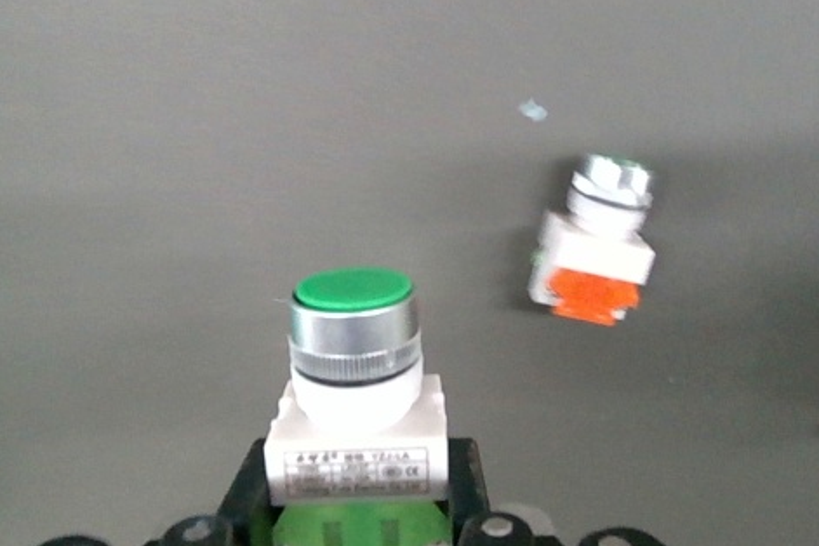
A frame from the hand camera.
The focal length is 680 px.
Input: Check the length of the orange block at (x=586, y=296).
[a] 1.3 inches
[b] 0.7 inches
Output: [a] 1.3 inches
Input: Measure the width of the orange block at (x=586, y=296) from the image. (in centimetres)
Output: 1.8 centimetres.
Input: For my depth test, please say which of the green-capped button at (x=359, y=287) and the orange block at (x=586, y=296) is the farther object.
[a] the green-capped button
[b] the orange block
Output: [b] the orange block
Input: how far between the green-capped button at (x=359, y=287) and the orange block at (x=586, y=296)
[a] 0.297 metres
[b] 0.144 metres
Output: [b] 0.144 metres
